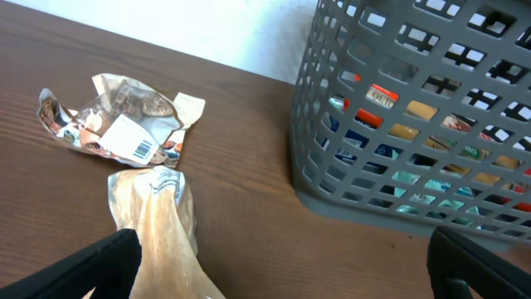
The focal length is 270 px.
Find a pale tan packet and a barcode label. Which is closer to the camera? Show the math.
Pale tan packet: pixel (150, 195), depth ~ 21.5 cm
Barcode label: pixel (128, 140), depth ~ 27.2 cm
Compare the depths: 21.5 < 27.2
Answer: pale tan packet
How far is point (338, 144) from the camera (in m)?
0.248
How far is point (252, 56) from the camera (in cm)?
58.1
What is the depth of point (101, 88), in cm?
34.9
